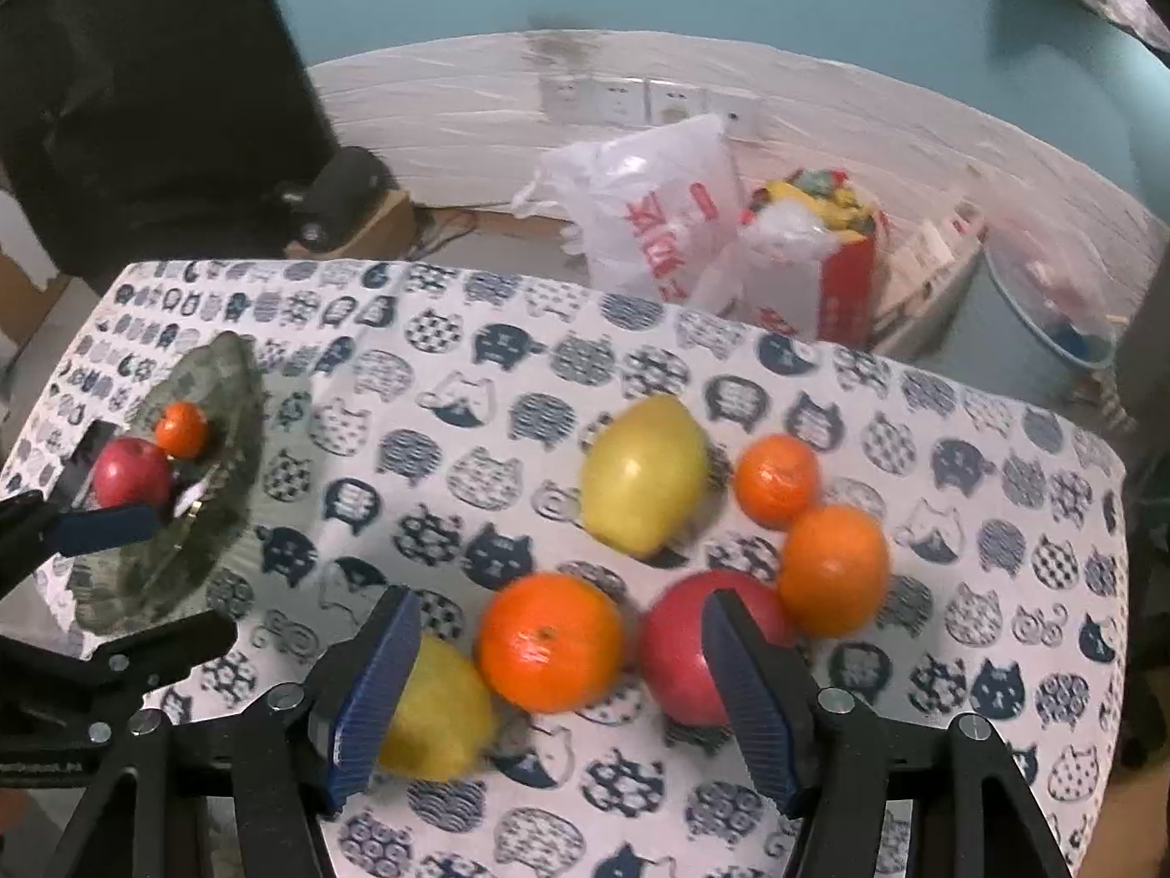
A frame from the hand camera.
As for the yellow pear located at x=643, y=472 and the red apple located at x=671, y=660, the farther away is the yellow pear.
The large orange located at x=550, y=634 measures 6.5 cm across.
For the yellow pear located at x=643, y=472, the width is 7.4 cm.
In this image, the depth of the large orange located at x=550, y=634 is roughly 20.9 cm.
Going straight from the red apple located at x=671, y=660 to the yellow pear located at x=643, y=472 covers 8.5 cm.
